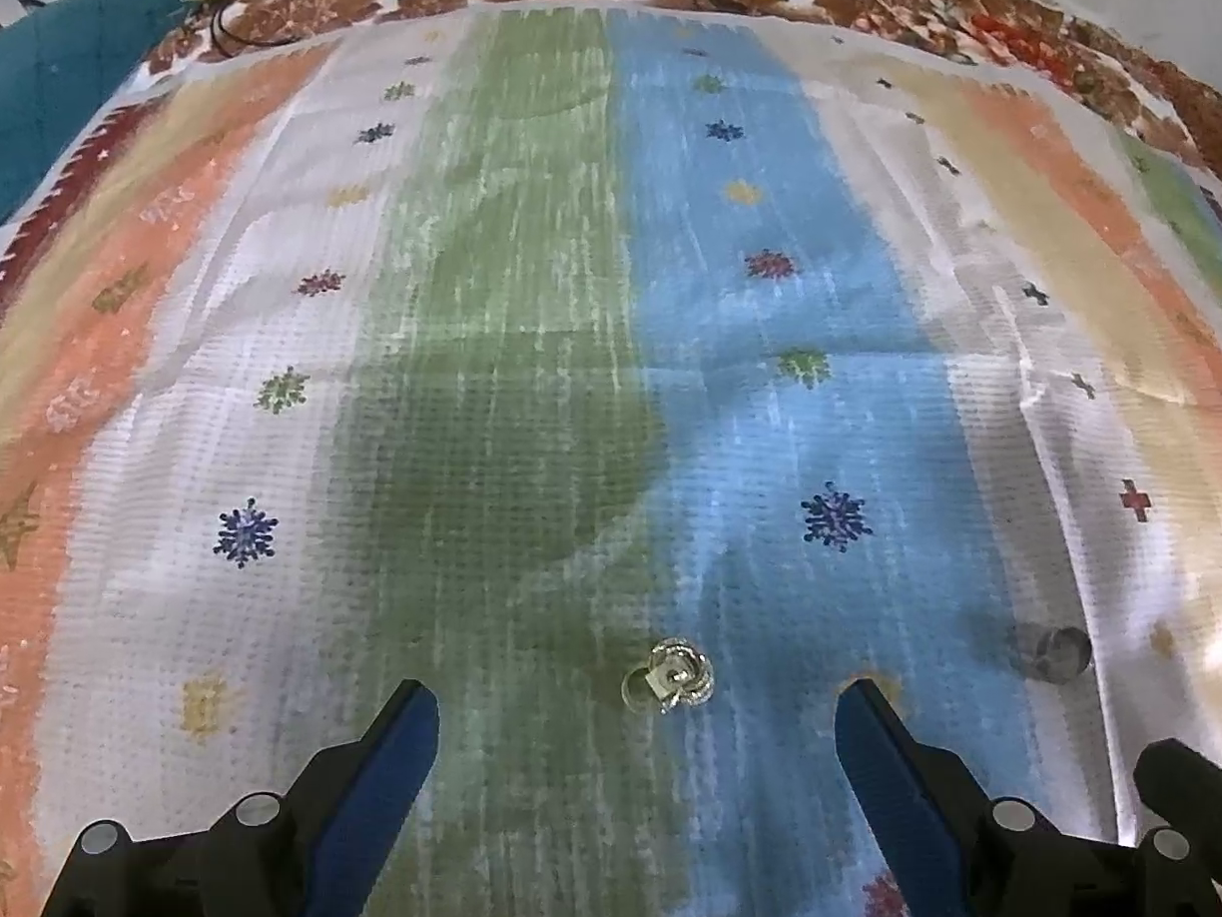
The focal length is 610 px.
- In the real world, how wide is the silver flower-shaped jewel?
- 1.0 in.
